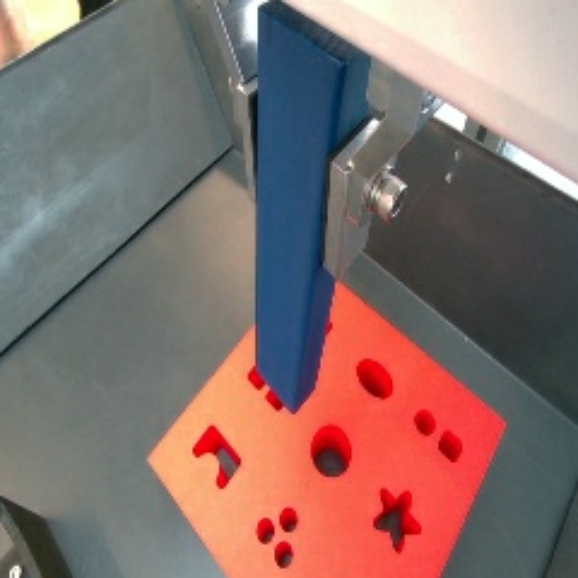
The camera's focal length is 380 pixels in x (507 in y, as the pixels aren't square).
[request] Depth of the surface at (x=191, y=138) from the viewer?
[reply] about 559 mm
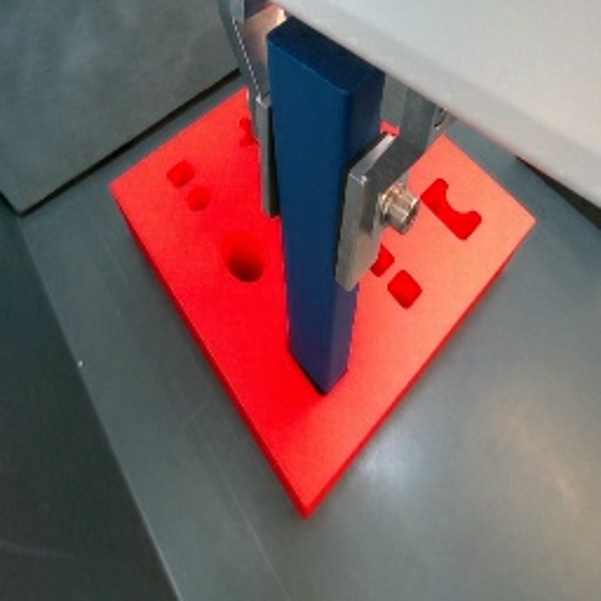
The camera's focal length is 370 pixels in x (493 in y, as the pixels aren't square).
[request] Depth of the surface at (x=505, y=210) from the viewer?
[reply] about 270 mm
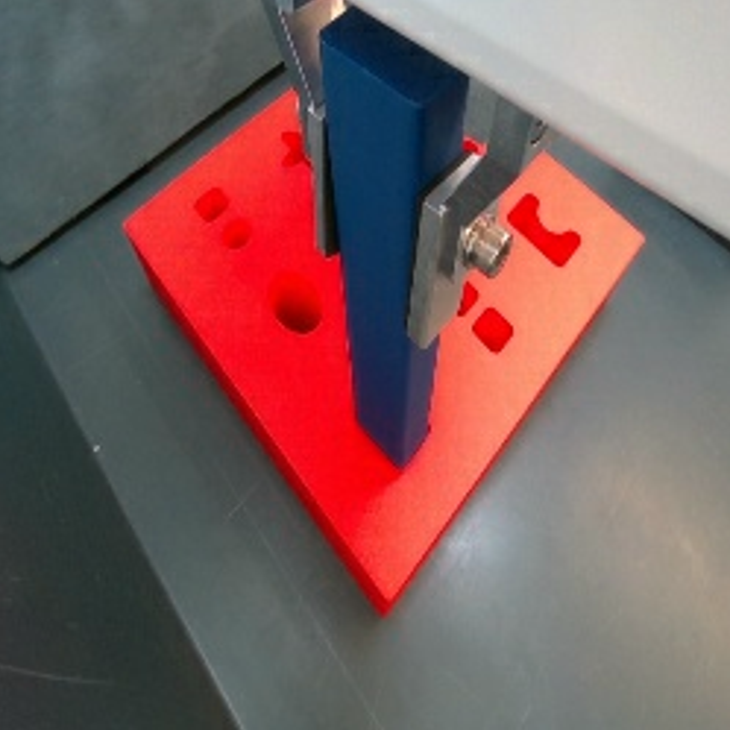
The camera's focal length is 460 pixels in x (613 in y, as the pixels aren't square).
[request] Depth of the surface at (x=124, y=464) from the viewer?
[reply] about 270 mm
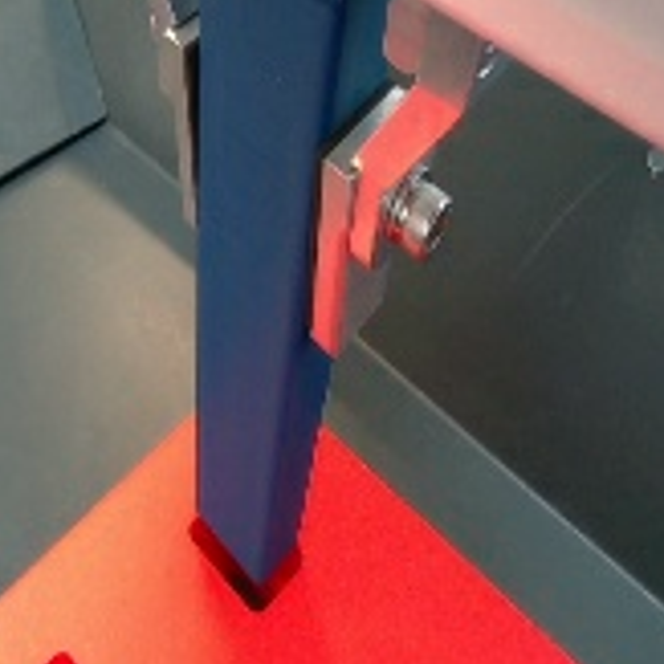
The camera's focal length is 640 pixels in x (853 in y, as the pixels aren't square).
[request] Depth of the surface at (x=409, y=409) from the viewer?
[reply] about 317 mm
